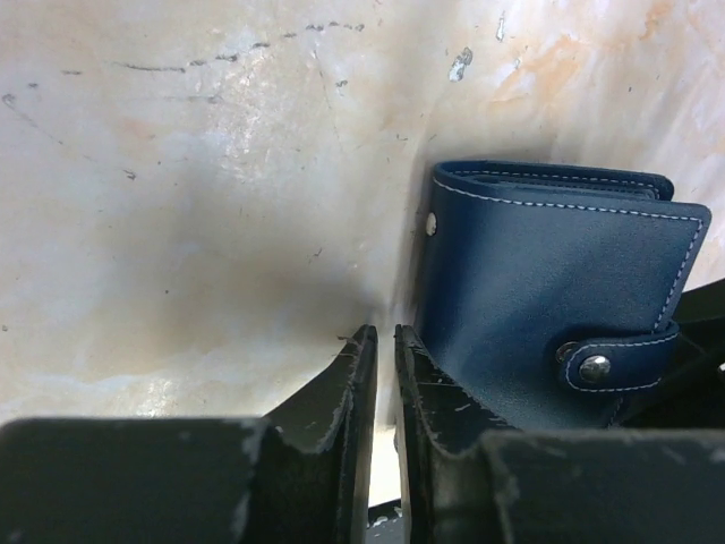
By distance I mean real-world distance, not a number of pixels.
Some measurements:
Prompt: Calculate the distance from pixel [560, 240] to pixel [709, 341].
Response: It comes to 8.4 cm.

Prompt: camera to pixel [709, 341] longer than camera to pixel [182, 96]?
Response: Yes.

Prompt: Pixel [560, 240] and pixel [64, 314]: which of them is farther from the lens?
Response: Pixel [560, 240] sits farther back.

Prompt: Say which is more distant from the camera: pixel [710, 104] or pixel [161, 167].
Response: Pixel [710, 104] is the farther one.

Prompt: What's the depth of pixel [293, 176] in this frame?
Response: The depth is 11.3 cm.

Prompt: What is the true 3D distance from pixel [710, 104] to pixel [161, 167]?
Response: 22.4 cm or so.

